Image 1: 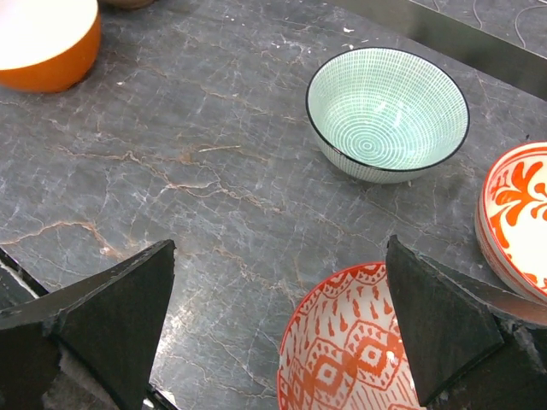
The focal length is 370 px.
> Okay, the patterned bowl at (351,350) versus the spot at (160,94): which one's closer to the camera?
the patterned bowl at (351,350)
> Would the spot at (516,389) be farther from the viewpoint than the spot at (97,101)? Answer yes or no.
no
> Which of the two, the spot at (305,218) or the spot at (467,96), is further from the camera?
the spot at (467,96)
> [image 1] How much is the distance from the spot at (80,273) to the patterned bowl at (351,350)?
18.8 centimeters
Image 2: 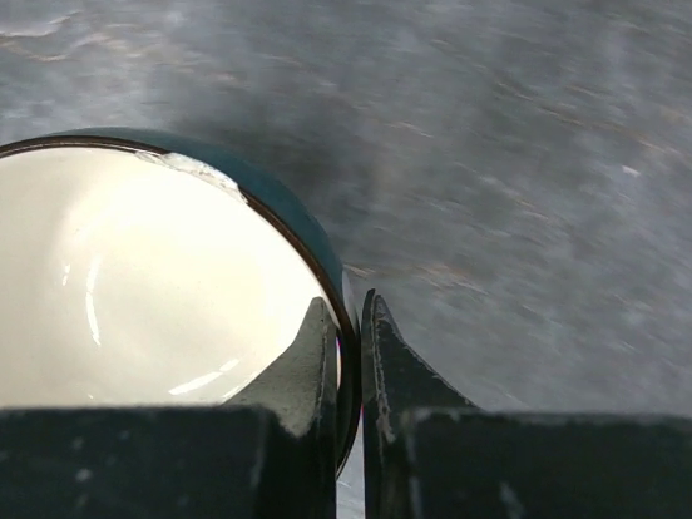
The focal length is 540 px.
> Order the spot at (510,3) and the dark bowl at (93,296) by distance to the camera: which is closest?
the dark bowl at (93,296)
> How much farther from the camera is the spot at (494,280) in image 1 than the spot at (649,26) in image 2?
6.7 centimeters
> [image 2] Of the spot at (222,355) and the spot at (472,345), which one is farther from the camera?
the spot at (472,345)
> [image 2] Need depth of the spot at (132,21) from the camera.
17.8 centimeters
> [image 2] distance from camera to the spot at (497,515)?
3.1 centimeters
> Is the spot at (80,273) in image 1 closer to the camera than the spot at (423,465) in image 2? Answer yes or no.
no
